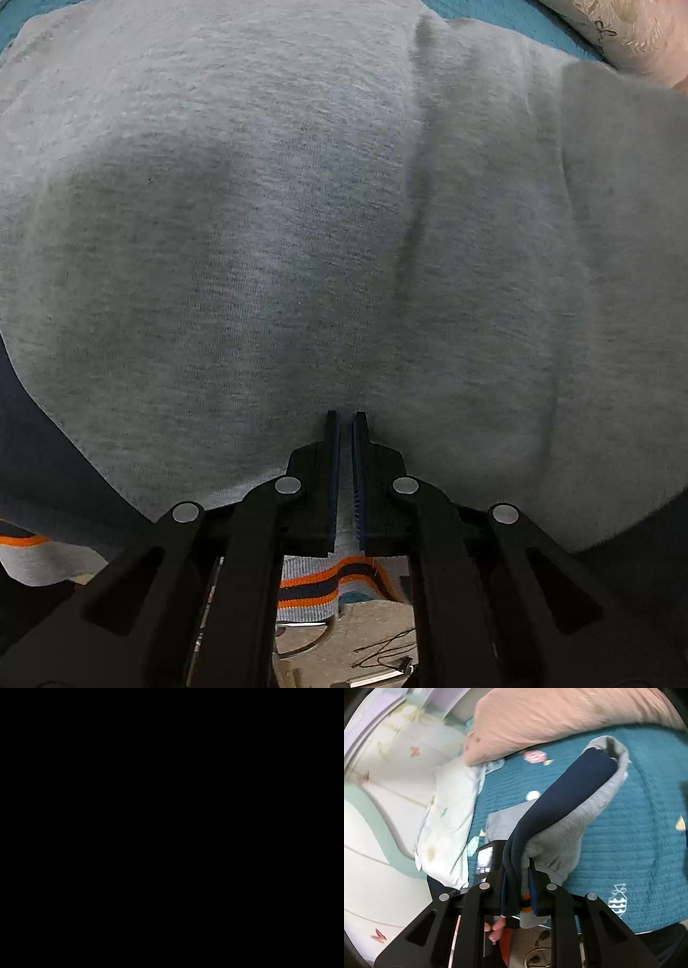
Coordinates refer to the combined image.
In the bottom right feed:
Query: nearer the camera? the navy sleeve near (x=569, y=791) or the white pillow near (x=449, y=817)
A. the white pillow B. the navy sleeve
Result: B. the navy sleeve
Query: nearer the camera? point (x=459, y=870) or the pink pillow near (x=559, y=720)
A. the pink pillow near (x=559, y=720) B. point (x=459, y=870)
Result: A. the pink pillow near (x=559, y=720)
Query: nearer the camera? point (x=486, y=809) or point (x=449, y=921)
A. point (x=449, y=921) B. point (x=486, y=809)
Result: A. point (x=449, y=921)
Query: nearer the camera? point (x=581, y=793) or point (x=435, y=869)
A. point (x=435, y=869) B. point (x=581, y=793)
Result: B. point (x=581, y=793)
Query: How far does the camera sit from point (x=531, y=935)?
A. 63.0cm B. 42.1cm C. 94.1cm
Result: A. 63.0cm
